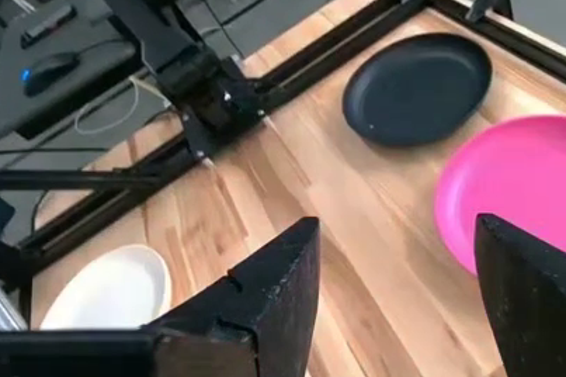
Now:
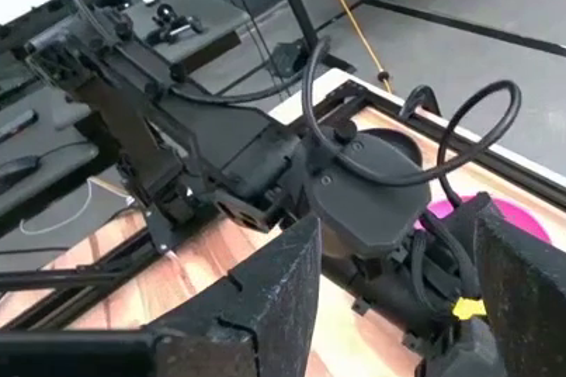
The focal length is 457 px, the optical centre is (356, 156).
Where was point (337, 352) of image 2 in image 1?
[383, 279]
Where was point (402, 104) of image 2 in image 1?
[470, 5]
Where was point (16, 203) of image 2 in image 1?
[56, 100]
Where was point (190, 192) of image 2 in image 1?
[227, 96]
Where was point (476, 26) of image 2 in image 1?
out of view
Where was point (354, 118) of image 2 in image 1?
[411, 21]
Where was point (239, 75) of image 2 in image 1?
out of view
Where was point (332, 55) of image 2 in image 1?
out of view
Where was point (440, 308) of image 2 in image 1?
hidden
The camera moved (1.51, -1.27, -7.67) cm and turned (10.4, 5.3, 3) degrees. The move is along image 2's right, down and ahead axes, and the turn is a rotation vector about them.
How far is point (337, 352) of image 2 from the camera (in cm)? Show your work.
In image 1: (383, 279)
Lens distortion: small
Corrected for the turn = (383, 279) rotated by (-10.4, -5.3, -3) degrees = (350, 373)
Shift in y = 373 − 352 = 21 px
Pixels from centre = 373 − 156 = 217 px
Depth = (focal length × move down − pixels from centre × move ahead) / shift = (457 × (-1.27) − 217 × (-7.67)) / 21 = (-580.39 − (-1664.39)) / 21 = 1084 / 21 = 51.6 cm
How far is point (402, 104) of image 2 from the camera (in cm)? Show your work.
In image 1: (470, 5)
Lens distortion: small
Corrected for the turn = (470, 5) rotated by (-10.4, -5.3, -3) degrees = (417, 90)
Shift in x = 417 − 402 = 15 px
Pixels from centre = 417 − 356 = 61 px
Depth = (focal length × move right − pixels from centre × move ahead) / shift = (457 × 1.51 − 61 × (-7.67)) / 15 = (690.07 − (-467.87)) / 15 = 1157.94 / 15 = 77.2 cm
